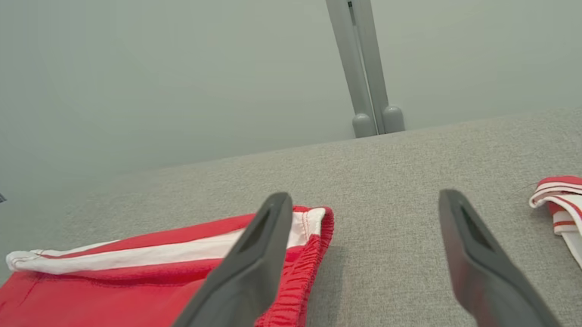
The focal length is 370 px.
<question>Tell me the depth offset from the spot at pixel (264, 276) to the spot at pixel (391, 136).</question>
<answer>33 centimeters</answer>
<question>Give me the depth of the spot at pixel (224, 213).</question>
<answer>37 centimeters</answer>
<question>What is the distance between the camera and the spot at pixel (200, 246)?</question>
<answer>28 centimeters</answer>
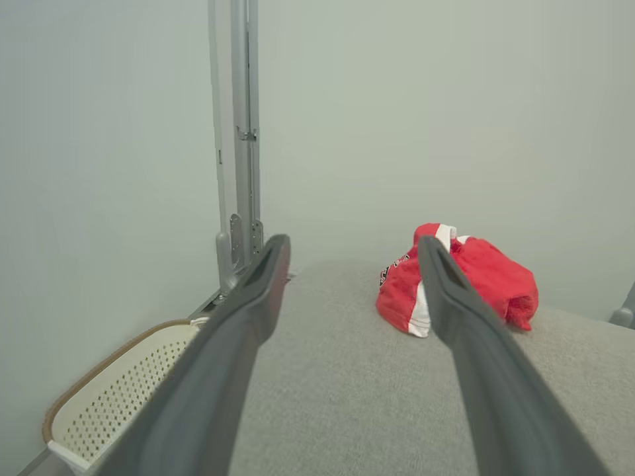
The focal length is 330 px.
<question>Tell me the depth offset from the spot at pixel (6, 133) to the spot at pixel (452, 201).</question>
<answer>31 centimeters</answer>
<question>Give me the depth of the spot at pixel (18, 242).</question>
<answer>40 centimeters</answer>
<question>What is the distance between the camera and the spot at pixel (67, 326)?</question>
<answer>49 centimeters</answer>
